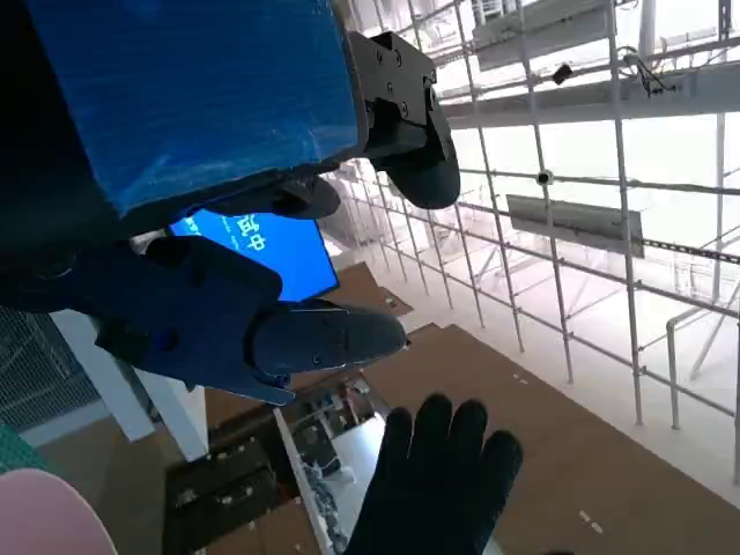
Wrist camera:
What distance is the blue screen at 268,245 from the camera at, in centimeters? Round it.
~114 cm

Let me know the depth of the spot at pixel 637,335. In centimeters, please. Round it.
~299 cm

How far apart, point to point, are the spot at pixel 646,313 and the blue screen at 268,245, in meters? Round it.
~2.81 m

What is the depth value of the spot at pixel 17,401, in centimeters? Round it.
~117 cm

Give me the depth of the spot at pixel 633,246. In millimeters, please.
~2769 mm

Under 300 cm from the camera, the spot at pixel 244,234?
yes

